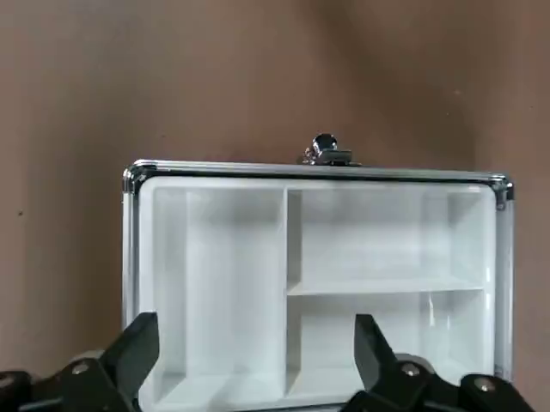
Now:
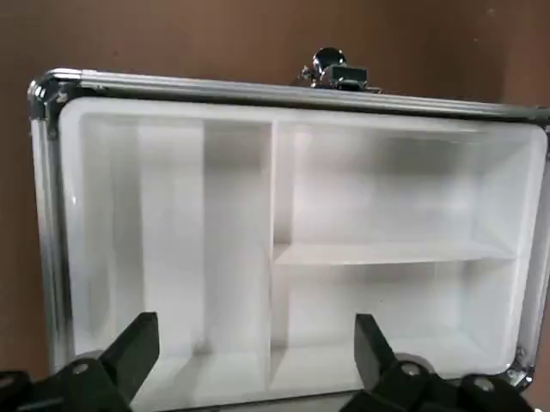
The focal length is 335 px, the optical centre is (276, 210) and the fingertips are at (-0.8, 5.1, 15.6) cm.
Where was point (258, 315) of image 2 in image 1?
[276, 340]
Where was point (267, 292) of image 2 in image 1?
[283, 319]
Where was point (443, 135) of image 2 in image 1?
[413, 193]
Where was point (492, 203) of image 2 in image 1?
[461, 245]
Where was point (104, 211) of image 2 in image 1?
[162, 258]
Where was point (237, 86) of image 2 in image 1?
[259, 166]
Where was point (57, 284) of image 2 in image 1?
[130, 311]
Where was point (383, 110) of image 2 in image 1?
[365, 178]
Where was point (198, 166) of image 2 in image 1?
[231, 222]
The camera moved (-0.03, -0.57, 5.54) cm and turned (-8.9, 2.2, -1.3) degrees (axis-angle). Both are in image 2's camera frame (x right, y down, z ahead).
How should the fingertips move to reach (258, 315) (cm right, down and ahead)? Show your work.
In image 1: (276, 340)
Lens distortion: small
Without the rotation = (276, 340) rotated by (8.9, -2.2, 1.3) degrees = (261, 283)
Parallax in y = 283 - 315 = -32 px
Pixels from centre = 283 - 210 = 73 px
Depth = (focal length * move down - pixels from centre * move ahead) / parallax = (335 * (-0.57) - 73 * 5.54) / (-32) = (-190.95 - 404.42) / (-32) = -595.37 / (-32) = 18.6 cm
Right of the camera = (x - centre x) * depth / focal length = (258 - 276) * 18.6 / 335 = -1.0 cm
Down from the camera = (y - centre y) * depth / focal length = (315 - 210) * 18.6 / 335 = 5.8 cm
Offset = (right, down, depth) - fingertips = (-1.0, 5.8, 18.6) - (-0.8, 5.1, 15.6) = (-0.2, 0.7, 3.0) cm
Between the fingers? no
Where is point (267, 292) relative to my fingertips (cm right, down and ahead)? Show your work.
In image 1: (283, 319)
Lens distortion: small
Without the rotation = (283, 319) rotated by (8.9, -2.2, 1.3) degrees = (268, 264)
Parallax in y = 264 - 292 = -28 px
Pixels from centre = 264 - 210 = 54 px
Depth = (focal length * move down - pixels from centre * move ahead) / parallax = (335 * (-0.57) - 54 * 5.54) / (-28) = (-190.95 - 299.16) / (-28) = -490.11 / (-28) = 17.5 cm
Right of the camera = (x - centre x) * depth / focal length = (267 - 276) * 17.5 / 335 = -0.5 cm
Down from the camera = (y - centre y) * depth / focal length = (292 - 210) * 17.5 / 335 = 4.3 cm
Offset = (right, down, depth) - fingertips = (-0.5, 4.3, 17.5) - (-0.8, 5.1, 15.6) = (0.3, -0.8, 1.9) cm
Between the fingers? no
